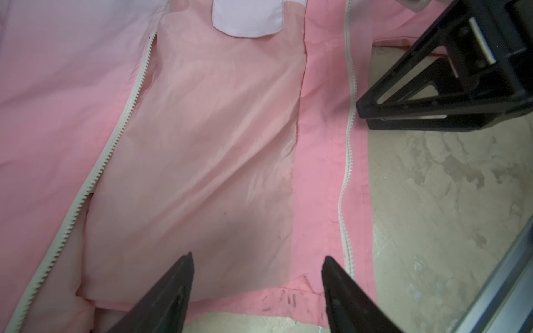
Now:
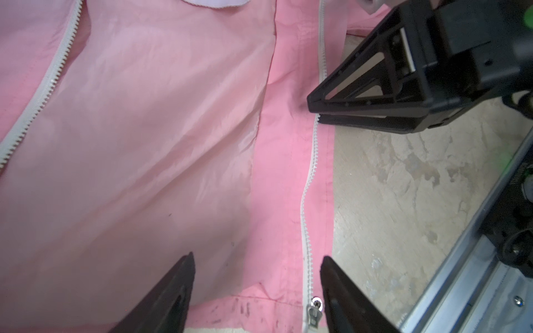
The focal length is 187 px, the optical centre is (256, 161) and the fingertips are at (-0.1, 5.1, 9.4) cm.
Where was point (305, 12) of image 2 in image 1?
[331, 30]
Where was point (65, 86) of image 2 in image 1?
[142, 112]
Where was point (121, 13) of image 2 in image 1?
[182, 51]
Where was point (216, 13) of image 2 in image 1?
[254, 41]
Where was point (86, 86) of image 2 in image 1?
[158, 111]
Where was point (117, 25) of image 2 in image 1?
[181, 61]
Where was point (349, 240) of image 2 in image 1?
[388, 242]
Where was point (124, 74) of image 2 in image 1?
[185, 99]
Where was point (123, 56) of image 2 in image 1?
[185, 85]
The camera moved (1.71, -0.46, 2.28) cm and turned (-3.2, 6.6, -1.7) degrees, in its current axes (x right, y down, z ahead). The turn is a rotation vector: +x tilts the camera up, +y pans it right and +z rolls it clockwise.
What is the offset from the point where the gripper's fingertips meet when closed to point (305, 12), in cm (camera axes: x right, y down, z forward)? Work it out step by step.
Same point in image 1: (331, 30)
Lens distortion: small
Without the rotation = (331, 30) rotated by (3.2, -6.6, 1.7) degrees = (313, 22)
Shift in y = 22 − 12 = 10 px
Pixels from centre = 22 − 161 = -139 px
Depth = (focal length × move down − pixels from centre × move ahead) / shift = (187 × (-0.46) − (-139) × 2.28) / 10 = (-86.02 − (-316.92)) / 10 = 230.9 / 10 = 23.1 cm
Right of the camera ≈ 6.2 cm
Down from the camera ≈ -17.2 cm
Offset = (right, down, depth) − fingertips = (6.2, -17.2, 23.1) − (-0.1, 5.1, 9.4) = (6.3, -22.3, 13.7) cm
Between the fingers? no
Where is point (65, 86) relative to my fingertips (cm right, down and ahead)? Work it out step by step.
Same point in image 1: (142, 112)
Lens distortion: small
Without the rotation = (142, 112) rotated by (3.2, -6.6, 1.7) degrees = (109, 92)
Shift in x = 109 − 65 = 44 px
Pixels from centre = 109 − 256 = -147 px
Depth = (focal length × move right − pixels from centre × move ahead) / shift = (187 × 1.71 − (-147) × 2.28) / 44 = (319.77 − (-335.16)) / 44 = 654.93 / 44 = 14.9 cm
Right of the camera ≈ -15.3 cm
Down from the camera ≈ -5.6 cm
Offset = (right, down, depth) − fingertips = (-15.3, -5.6, 14.9) − (-0.1, 5.1, 9.4) = (-15.2, -10.7, 5.5) cm
Between the fingers? no
